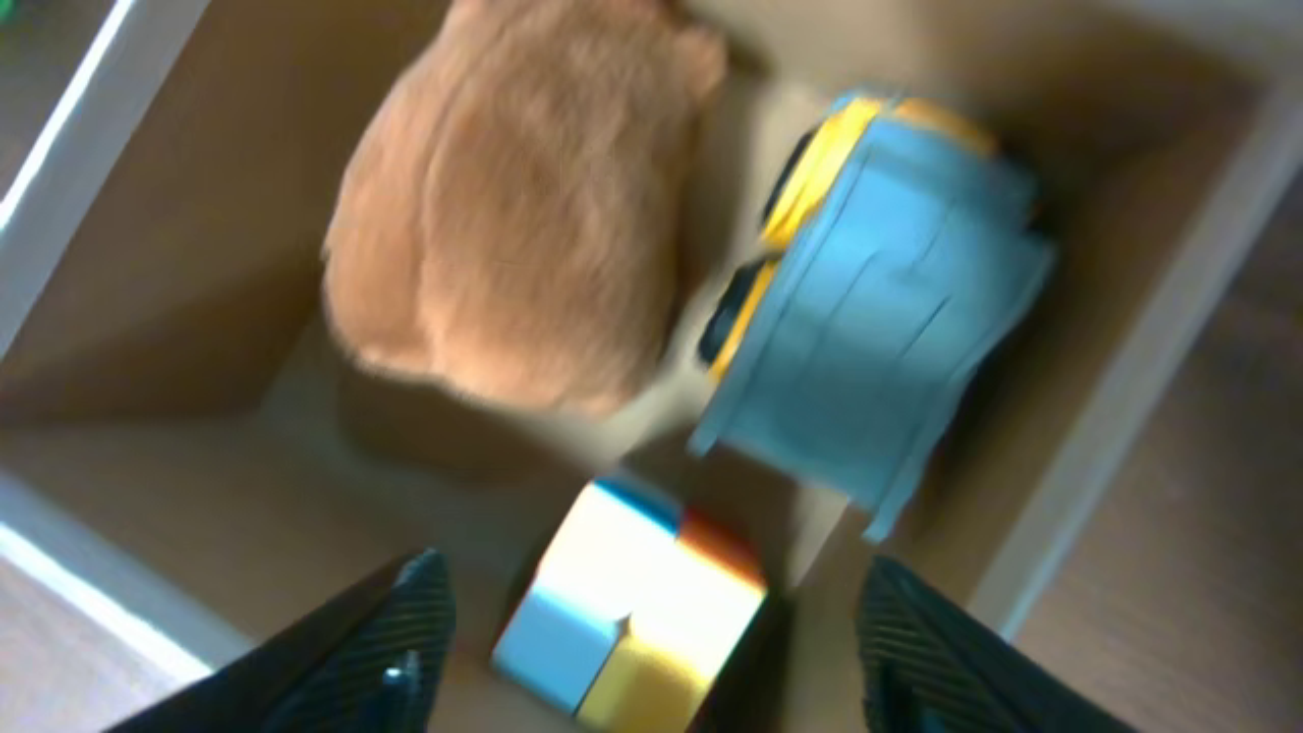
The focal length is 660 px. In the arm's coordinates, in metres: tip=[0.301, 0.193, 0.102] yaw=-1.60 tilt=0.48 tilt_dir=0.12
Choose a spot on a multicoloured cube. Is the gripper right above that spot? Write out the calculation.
Multicoloured cube: pixel (644, 597)
Where the gripper would land: (664, 531)
Gap right in the image ≈ -0.004 m
Gap up in the image ≈ -0.014 m
Image right, in the arm's axes = (cos(yaw), sin(yaw)) = (cos(-1.60), sin(-1.60)) = (-0.029, -1.000)
Image up, in the arm's axes = (-sin(yaw), cos(yaw)) = (1.000, -0.029)
Move = gap right * image right + gap up * image up = -0.004 * (-0.029, -1.000) + (-0.014) * (1.000, -0.029) = (-0.014, 0.004) m
Target = tip + move = (0.301, 0.193) + (-0.014, 0.004) = (0.287, 0.197) m
Distance to move = sqrt((-0.014)^2 + 0.004^2) = 0.015 m
Lined up (within 0.02 m)? 0.015 < 0.02, so yes
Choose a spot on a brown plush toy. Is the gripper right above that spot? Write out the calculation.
Brown plush toy: pixel (503, 235)
Where the gripper would land: (664, 531)
Gap right in the image ≈ -0.029 m
Gap up in the image ≈ 0.060 m
Image right, in the arm's axes = (cos(yaw), sin(yaw)) = (cos(-1.60), sin(-1.60)) = (-0.029, -1.000)
Image up, in the arm's axes = (-sin(yaw), cos(yaw)) = (1.000, -0.029)
Move = gap right * image right + gap up * image up = -0.029 * (-0.029, -1.000) + 0.060 * (1.000, -0.029) = (0.061, 0.027) m
Target = tip + move = (0.301, 0.193) + (0.061, 0.027) = (0.362, 0.220) m
Distance to move = sqrt(0.061^2 + 0.027^2) = 0.067 m
Lined up (within 0.02 m)? 0.067 >= 0.02, so no
